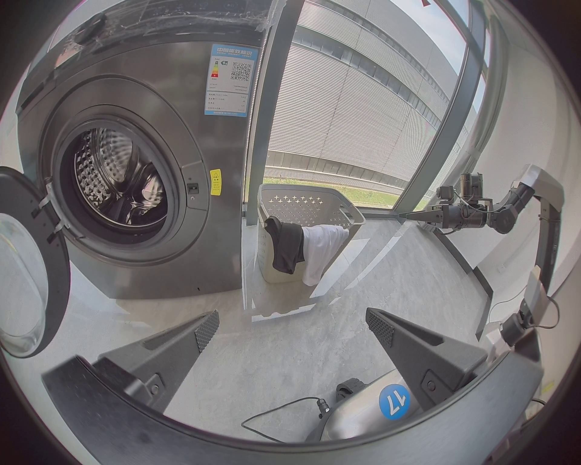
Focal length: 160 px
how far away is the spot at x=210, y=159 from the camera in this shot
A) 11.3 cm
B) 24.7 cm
B

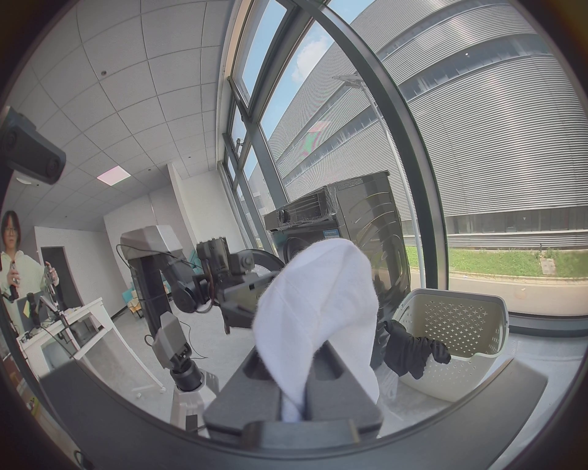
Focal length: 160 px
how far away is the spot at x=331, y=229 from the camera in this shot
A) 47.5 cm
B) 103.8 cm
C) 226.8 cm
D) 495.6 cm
A

